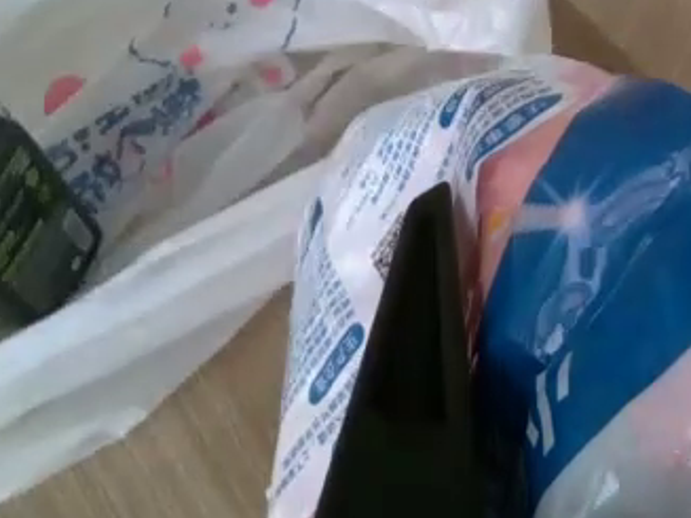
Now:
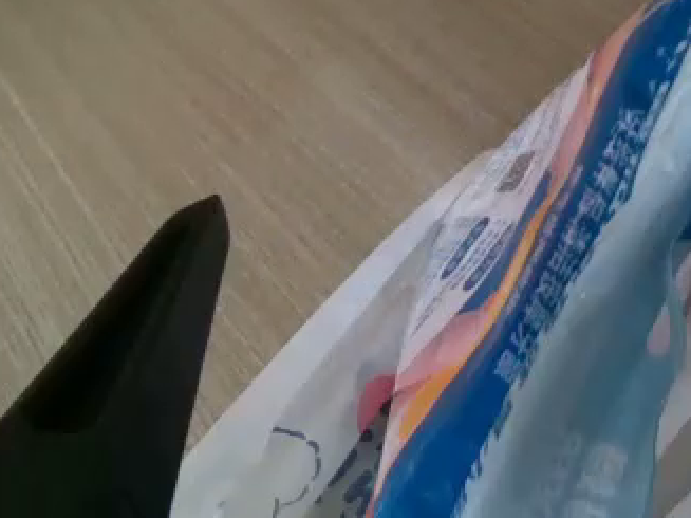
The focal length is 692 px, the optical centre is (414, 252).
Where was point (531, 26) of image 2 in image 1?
out of view
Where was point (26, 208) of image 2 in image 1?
out of view
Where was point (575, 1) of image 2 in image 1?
out of view
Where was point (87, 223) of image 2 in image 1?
out of view
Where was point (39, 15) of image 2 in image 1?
out of view
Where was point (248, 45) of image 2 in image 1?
out of view
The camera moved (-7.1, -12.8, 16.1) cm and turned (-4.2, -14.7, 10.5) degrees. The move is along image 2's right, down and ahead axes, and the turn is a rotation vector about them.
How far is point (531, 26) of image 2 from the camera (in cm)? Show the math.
Match in image 1: out of view, so can't triangulate
Depth by eye ~ 30.5 cm
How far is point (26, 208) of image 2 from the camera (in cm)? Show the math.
Match in image 1: out of view, so can't triangulate
Depth by eye ~ 33.9 cm
